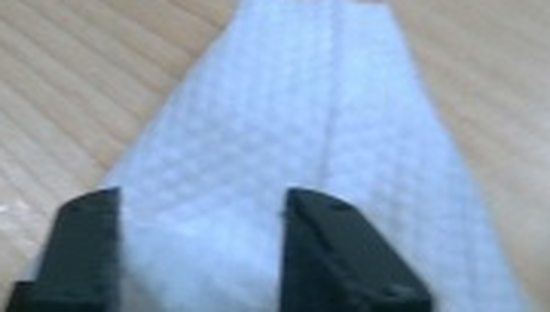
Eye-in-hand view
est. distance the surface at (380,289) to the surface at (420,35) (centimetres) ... 11.2
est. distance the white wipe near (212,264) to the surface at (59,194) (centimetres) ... 4.2
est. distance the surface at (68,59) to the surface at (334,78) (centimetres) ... 6.0
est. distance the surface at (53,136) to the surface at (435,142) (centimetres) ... 7.8
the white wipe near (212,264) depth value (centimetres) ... 10.3
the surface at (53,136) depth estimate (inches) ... 5.4
